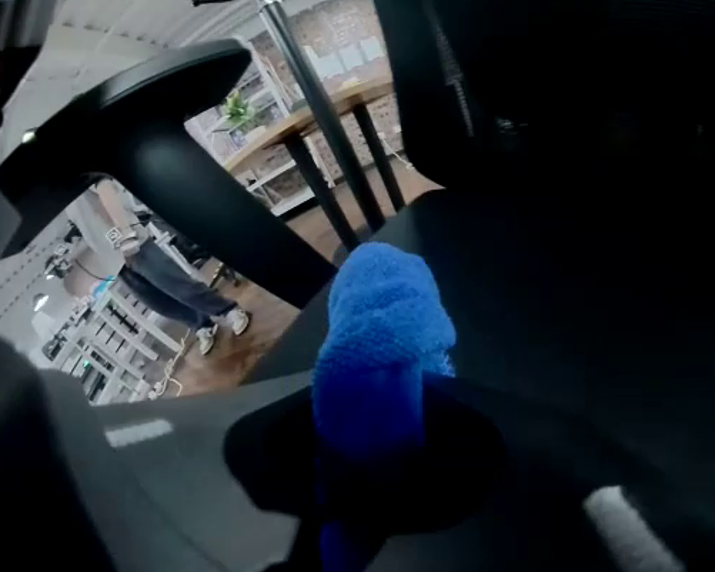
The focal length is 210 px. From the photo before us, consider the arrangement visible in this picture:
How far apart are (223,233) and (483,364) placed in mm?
185

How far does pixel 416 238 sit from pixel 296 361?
0.137 meters

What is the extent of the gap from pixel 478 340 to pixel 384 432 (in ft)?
0.217

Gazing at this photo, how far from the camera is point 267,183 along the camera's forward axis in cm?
260.7

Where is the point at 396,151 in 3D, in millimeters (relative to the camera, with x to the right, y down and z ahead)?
(496, -1763, 2495)

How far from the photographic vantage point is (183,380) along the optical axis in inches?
49.70

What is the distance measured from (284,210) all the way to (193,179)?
2.674 meters

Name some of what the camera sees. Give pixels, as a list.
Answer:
- dark seat [624, 325]
- bunched cloth [381, 325]

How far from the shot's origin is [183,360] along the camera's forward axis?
1.441 metres

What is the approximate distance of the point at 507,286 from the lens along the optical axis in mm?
114

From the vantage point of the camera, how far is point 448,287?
0.437 feet

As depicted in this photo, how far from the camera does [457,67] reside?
12.2 cm

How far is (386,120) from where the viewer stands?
2.253 metres

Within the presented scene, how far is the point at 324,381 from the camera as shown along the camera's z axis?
0.074m

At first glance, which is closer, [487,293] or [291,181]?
[487,293]

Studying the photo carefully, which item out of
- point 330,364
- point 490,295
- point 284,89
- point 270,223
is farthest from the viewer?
point 284,89

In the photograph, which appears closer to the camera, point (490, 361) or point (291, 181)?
point (490, 361)

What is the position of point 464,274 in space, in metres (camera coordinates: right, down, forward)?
(0.071, -0.007, 0.135)
